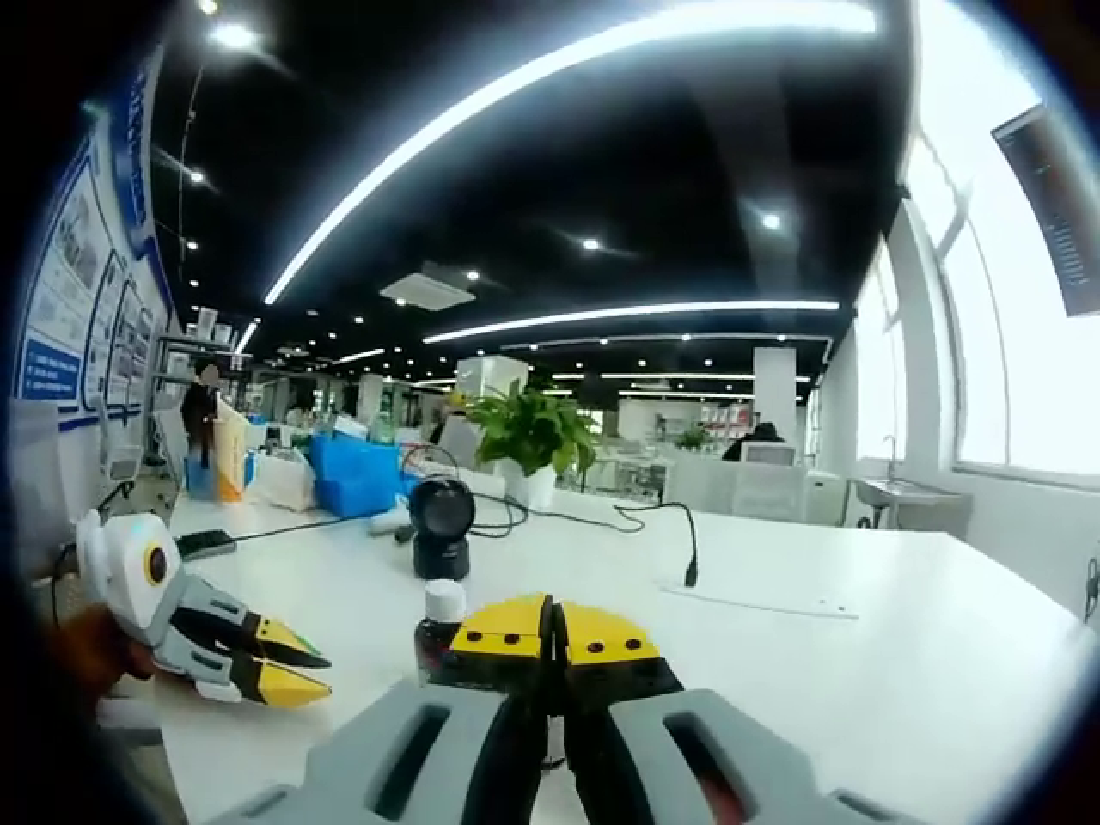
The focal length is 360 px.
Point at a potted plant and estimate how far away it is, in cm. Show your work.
Location: (537, 433)
Endpoints: (489, 395), (562, 472)
Apparent size = √((562 − 489)² + (472 − 395)²) = 106 px
Actual size ≈ 27.1 cm
Depth = focal length × actual size ÷ apparent size = 360 × 27.1 ÷ 106 = 92.0 cm
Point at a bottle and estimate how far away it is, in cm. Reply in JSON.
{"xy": [444, 597], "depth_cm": 20.7}
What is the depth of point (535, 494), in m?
0.937
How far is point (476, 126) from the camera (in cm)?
176.5
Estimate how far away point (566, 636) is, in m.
0.082
